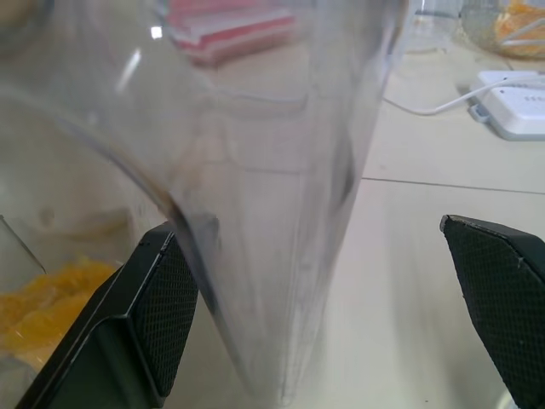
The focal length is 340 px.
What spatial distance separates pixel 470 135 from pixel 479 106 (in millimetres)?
35

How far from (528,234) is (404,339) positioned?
114 mm

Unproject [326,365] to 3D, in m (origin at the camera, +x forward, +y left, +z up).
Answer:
(0.157, -0.027, -0.075)

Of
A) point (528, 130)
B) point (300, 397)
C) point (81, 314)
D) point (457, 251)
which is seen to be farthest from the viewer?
point (528, 130)

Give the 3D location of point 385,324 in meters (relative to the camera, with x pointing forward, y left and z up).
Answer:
(0.175, -0.061, -0.063)

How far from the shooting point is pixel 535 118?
302mm

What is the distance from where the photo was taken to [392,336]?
17.0 centimetres

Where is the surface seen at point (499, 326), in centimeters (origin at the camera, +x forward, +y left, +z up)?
(7.5, -5.2, -2.8)

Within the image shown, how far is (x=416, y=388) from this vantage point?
0.154 m

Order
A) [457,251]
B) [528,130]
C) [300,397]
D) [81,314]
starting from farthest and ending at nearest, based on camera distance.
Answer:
[528,130]
[300,397]
[457,251]
[81,314]

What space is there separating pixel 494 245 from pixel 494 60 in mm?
451

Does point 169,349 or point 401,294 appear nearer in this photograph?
point 169,349

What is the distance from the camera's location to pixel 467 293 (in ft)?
0.294

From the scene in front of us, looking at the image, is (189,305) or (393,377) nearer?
(189,305)

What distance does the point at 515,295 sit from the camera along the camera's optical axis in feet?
0.228

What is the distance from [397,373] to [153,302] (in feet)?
0.455

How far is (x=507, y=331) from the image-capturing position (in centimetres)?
7.2

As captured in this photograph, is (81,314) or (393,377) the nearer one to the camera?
(81,314)

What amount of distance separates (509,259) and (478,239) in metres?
0.013

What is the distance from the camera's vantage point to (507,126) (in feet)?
0.968

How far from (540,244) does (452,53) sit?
0.450 m

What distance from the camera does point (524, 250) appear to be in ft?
0.227

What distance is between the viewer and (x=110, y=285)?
0.213 ft
